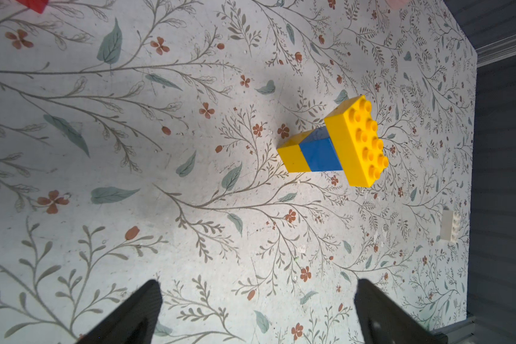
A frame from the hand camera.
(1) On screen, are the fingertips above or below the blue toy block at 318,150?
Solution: below
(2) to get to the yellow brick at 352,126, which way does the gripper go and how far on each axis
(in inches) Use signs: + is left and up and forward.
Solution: -2.8, 2.0, 3.5
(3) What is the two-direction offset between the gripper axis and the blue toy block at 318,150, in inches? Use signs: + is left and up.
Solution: -2.2, 0.9
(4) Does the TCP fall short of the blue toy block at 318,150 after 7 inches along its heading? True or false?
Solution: false
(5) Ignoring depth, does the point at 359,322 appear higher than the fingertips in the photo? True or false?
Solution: false
